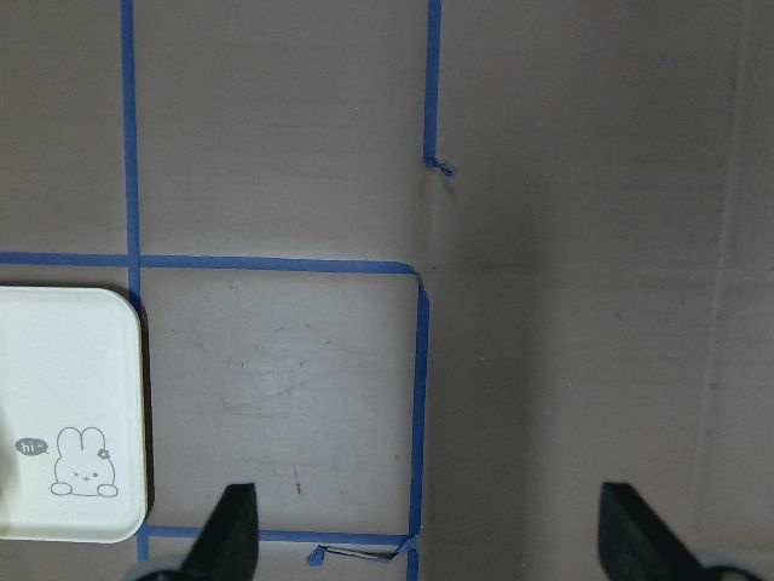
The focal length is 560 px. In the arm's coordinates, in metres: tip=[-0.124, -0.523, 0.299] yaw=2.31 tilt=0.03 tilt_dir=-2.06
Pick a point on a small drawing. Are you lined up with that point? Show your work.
Small drawing: at (85, 471)
Where the gripper would land: (411, 330)
Offset right in the picture ≈ -0.286 m
Offset up in the picture ≈ -0.118 m
Picture right, in the arm's axes = (cos(yaw), sin(yaw)) = (cos(2.31), sin(2.31)) = (-0.674, 0.739)
Picture up, in the arm's axes = (-sin(yaw), cos(yaw)) = (-0.739, -0.674)
Move = offset right · picture right + offset up · picture up = -0.286 · (-0.674, 0.739) + (-0.118) · (-0.739, -0.674) = (0.280, -0.132) m
Target = tip + move = (-0.124, -0.523) + (0.280, -0.132) = (0.156, -0.655) m
Distance to move = √(0.280² + (-0.132)²) = 0.310 m
Lined up (within 0.02 m)? 0.310 ≥ 0.02, so no
